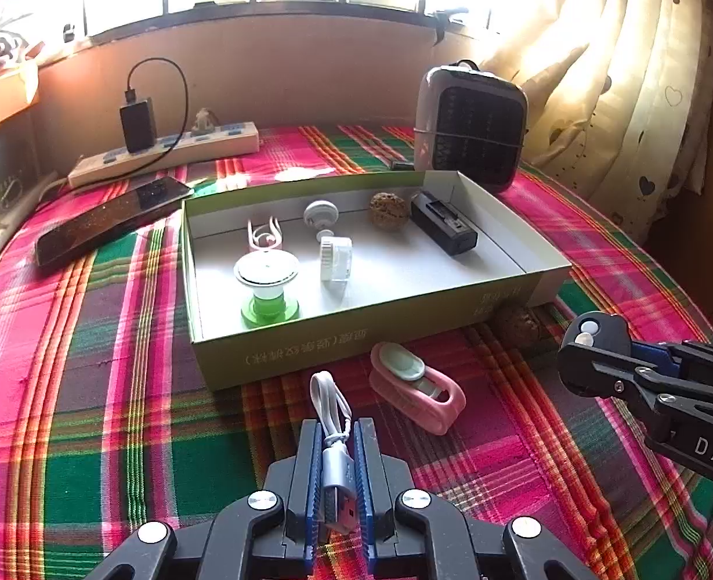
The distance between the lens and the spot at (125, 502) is 10.9 centimeters.
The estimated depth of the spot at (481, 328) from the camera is 21.1 centimeters.
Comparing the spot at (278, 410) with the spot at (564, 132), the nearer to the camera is the spot at (278, 410).
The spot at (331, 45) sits 48.5 centimeters from the camera.
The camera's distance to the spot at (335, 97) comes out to 54.3 centimeters.
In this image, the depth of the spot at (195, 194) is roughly 31.2 centimeters.
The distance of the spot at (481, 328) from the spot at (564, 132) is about 58.6 centimeters.
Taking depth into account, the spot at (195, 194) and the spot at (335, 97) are 34.9 centimeters apart.
